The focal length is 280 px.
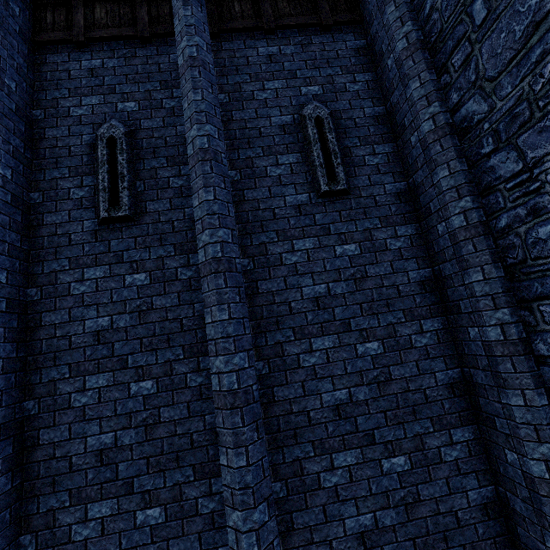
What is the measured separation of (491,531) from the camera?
353cm

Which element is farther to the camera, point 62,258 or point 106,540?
point 62,258

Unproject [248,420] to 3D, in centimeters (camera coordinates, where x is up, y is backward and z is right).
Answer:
(-156, -294, -28)

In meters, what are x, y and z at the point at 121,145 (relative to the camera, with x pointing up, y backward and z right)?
(2.04, -4.34, -2.42)

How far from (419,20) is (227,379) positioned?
19.5 ft

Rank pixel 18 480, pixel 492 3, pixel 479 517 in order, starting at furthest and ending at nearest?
pixel 479 517 → pixel 18 480 → pixel 492 3

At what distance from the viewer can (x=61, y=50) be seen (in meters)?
4.80

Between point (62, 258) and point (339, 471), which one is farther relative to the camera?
point (62, 258)

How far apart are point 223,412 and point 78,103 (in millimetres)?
5374

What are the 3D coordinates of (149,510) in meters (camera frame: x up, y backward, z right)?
(-2.89, -3.39, -1.55)

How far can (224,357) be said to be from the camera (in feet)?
9.95

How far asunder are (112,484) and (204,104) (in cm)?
505

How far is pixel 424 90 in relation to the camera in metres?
4.07

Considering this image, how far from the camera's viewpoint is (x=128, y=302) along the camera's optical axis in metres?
3.92

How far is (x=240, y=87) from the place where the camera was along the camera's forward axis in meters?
4.83

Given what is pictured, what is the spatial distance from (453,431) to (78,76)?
26.5 ft

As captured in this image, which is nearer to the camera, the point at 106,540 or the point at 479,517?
the point at 106,540

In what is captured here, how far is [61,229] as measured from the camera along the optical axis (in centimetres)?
410

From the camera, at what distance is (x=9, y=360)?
3.45 meters

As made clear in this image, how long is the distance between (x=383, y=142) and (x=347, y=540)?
583 centimetres

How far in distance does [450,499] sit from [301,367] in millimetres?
2539

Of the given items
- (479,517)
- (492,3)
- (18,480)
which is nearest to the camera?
(492,3)

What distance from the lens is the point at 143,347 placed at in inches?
150
